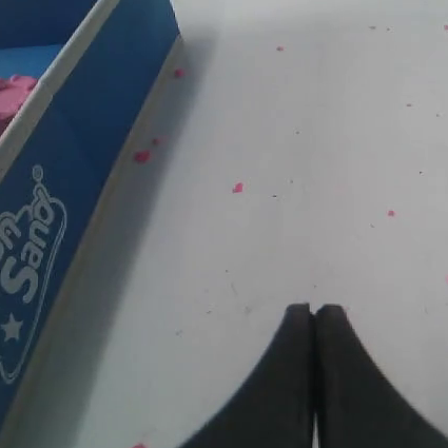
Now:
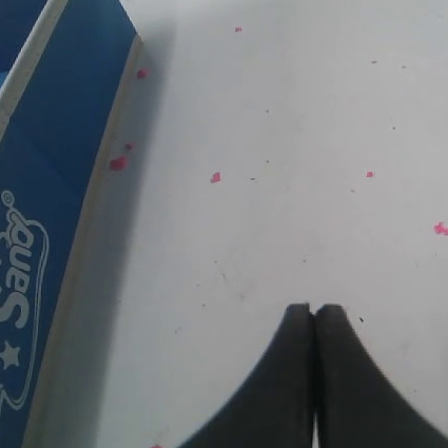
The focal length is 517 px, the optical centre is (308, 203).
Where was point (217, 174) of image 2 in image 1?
[240, 185]
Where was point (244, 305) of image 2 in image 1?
[248, 319]
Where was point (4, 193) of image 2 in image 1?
[35, 167]
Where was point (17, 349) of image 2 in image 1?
[20, 323]
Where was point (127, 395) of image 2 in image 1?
[117, 389]
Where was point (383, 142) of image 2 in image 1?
[407, 184]
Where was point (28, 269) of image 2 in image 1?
[44, 246]
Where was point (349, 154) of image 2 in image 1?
[372, 189]
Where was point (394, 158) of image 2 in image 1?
[417, 202]
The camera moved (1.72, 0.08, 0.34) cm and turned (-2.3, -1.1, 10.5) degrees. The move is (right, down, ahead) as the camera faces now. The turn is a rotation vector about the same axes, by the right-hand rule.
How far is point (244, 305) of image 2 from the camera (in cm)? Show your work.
In image 1: (248, 319)
Lens distortion: small
Corrected for the turn = (248, 319) rotated by (2.3, 1.1, -10.5) degrees = (278, 305)
Disparity in x = 278 - 244 = 34 px
Pixels from centre = 278 - 308 = -30 px
Depth = (focal length × move right - pixels from centre × move ahead) / disparity = (517 × 1.72 - (-30) × 0.34) / 34 = (889.24 - (-10.2)) / 34 = 899.44 / 34 = 26.5 cm
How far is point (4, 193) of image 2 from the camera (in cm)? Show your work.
In image 1: (35, 167)
Lens distortion: small
Corrected for the turn = (35, 167) rotated by (2.3, 1.1, -10.5) degrees = (43, 196)
Disparity in x = 43 - 4 = 39 px
Pixels from centre = 43 - 308 = -265 px
Depth = (focal length × move right - pixels from centre × move ahead) / disparity = (517 × 1.72 - (-265) × 0.34) / 39 = (889.24 - (-90.1)) / 39 = 979.34 / 39 = 25.1 cm
